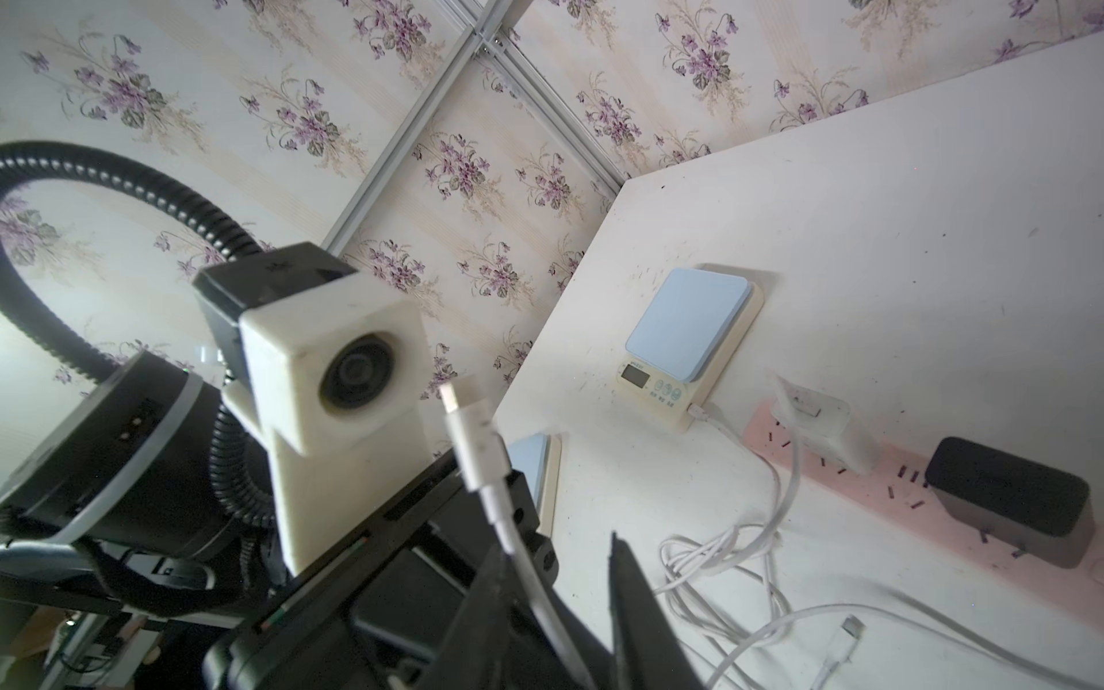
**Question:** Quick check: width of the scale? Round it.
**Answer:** 17 cm

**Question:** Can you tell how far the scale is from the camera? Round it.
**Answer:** 44 cm

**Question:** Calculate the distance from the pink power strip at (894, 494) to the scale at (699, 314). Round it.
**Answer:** 23 cm

